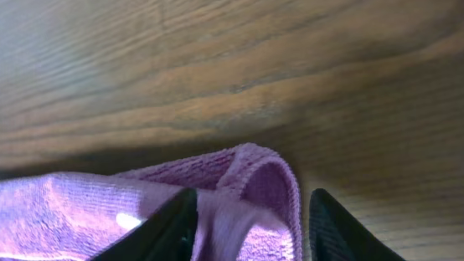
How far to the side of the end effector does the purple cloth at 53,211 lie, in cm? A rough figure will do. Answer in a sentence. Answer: Measured sideways from the fingers, the position of the purple cloth at 53,211 is 12cm to the left.
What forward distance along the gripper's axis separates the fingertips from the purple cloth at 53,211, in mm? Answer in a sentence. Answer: Looking down the gripper's axis, the fingertips are behind the purple cloth at 53,211 by 50mm.
